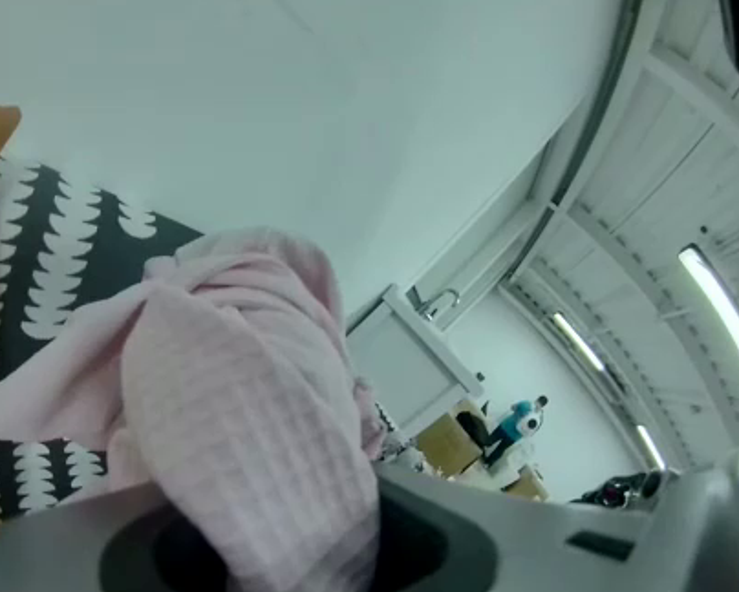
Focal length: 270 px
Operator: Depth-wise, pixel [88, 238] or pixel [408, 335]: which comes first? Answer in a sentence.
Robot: For pixel [88, 238] versus pixel [408, 335], closer to the camera is pixel [88, 238].
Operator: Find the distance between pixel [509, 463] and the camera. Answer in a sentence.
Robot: In this image, the depth of pixel [509, 463] is roughly 425.3 centimetres.
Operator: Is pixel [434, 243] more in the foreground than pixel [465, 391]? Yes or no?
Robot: No.
